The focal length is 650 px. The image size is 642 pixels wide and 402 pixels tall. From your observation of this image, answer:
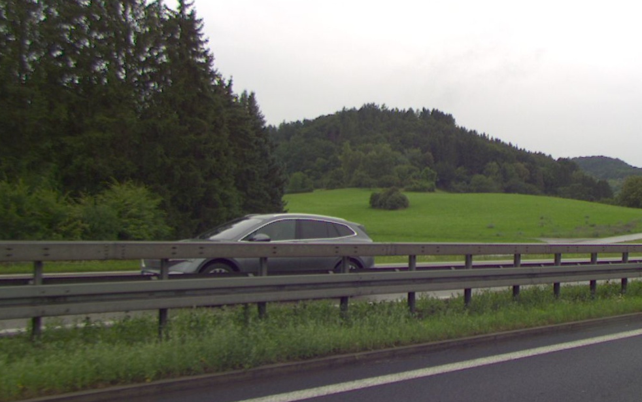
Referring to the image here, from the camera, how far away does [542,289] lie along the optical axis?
1238 cm

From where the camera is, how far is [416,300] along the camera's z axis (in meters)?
11.2

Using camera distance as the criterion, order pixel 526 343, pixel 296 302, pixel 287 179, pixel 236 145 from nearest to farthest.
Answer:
pixel 526 343 < pixel 296 302 < pixel 236 145 < pixel 287 179

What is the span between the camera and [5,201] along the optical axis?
33.6 meters

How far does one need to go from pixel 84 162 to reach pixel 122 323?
123ft

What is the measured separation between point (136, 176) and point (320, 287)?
39663 millimetres

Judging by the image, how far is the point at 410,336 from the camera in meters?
8.53

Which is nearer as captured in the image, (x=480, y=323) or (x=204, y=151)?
(x=480, y=323)

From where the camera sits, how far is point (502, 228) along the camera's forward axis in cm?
7476

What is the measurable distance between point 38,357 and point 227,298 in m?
2.05

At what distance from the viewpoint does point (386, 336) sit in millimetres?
8289

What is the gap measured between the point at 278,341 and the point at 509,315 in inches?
172

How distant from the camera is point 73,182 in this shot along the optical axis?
4509 centimetres

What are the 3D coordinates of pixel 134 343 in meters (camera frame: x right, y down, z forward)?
(-2.04, 1.53, 7.50)

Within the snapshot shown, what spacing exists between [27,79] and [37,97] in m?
1.63

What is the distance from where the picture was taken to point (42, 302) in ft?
22.7

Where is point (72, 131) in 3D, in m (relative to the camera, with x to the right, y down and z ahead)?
(-16.43, -4.40, 46.93)

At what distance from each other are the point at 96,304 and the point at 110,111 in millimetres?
39388

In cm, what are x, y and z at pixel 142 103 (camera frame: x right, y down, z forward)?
(-1225, -648, 4799)

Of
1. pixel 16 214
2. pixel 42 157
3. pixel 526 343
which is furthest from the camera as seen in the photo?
pixel 42 157

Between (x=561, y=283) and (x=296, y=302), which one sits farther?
(x=561, y=283)

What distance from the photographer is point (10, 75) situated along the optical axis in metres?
44.9

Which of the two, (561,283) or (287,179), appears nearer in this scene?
(561,283)
